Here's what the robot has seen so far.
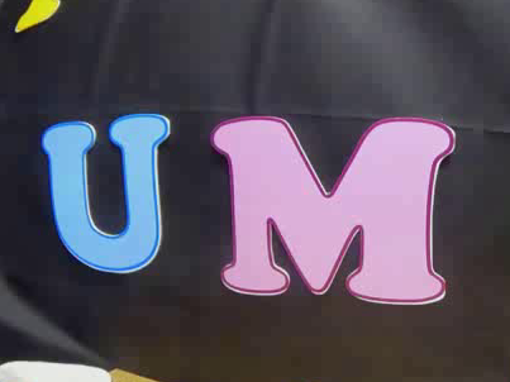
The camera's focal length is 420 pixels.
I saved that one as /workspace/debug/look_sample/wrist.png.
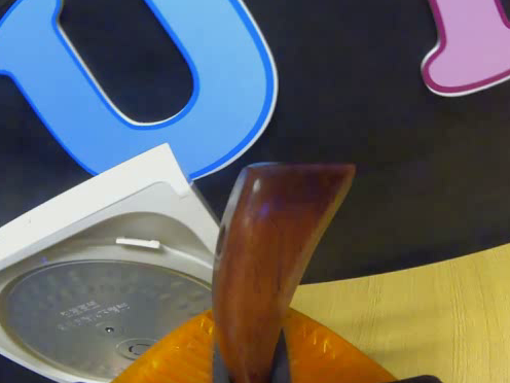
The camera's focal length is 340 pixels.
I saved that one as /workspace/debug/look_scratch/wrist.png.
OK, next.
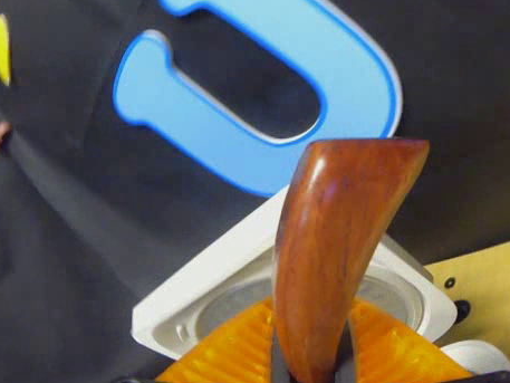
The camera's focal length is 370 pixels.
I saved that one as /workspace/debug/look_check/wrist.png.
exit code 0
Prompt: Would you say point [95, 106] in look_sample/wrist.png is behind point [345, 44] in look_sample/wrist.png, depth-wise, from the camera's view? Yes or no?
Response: Yes.

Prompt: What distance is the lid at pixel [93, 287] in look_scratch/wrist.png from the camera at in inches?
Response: 6.9 inches.

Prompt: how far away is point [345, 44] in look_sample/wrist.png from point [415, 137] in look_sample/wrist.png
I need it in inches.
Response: 7.4 inches.

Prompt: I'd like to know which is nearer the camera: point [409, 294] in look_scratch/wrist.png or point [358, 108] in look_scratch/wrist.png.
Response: Point [358, 108] in look_scratch/wrist.png.

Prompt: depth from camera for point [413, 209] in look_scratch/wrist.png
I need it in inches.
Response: 13.3 inches.

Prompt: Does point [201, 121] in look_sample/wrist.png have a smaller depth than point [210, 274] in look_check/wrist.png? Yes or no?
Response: No.

